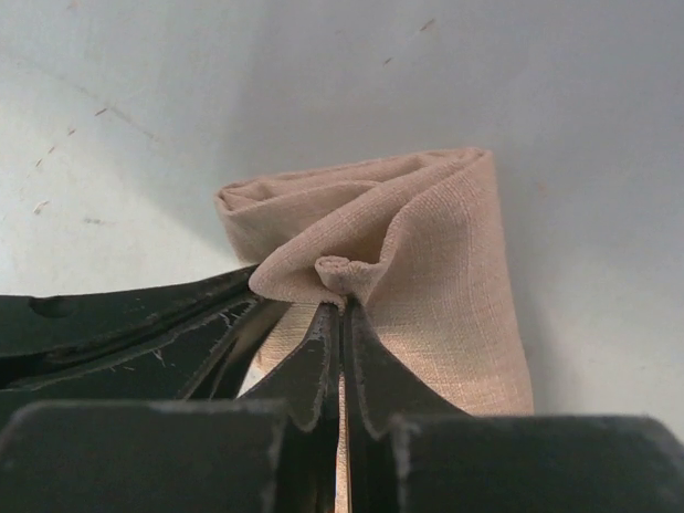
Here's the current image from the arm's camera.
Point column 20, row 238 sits 22.6 centimetres from the camera.
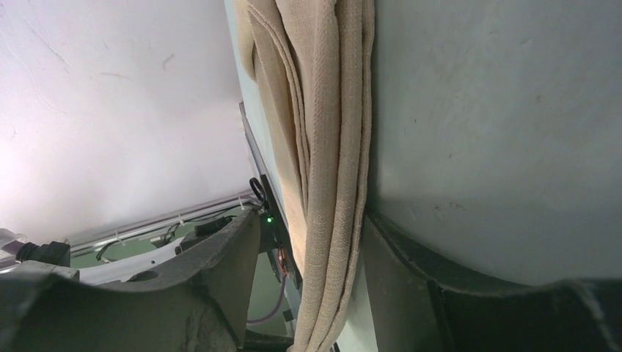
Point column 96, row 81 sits 55.2 centimetres from the camera.
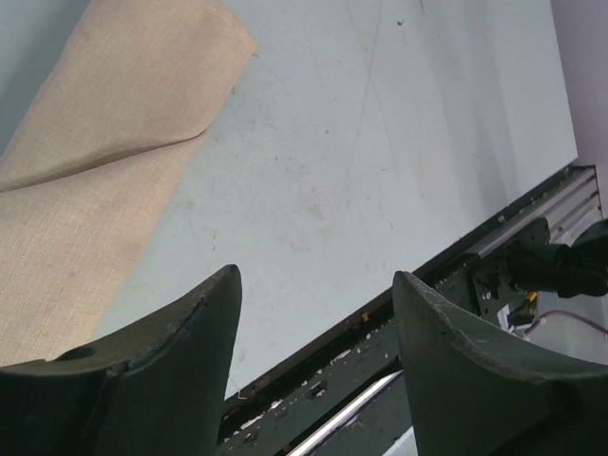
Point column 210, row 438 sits 11.2 centimetres from the camera.
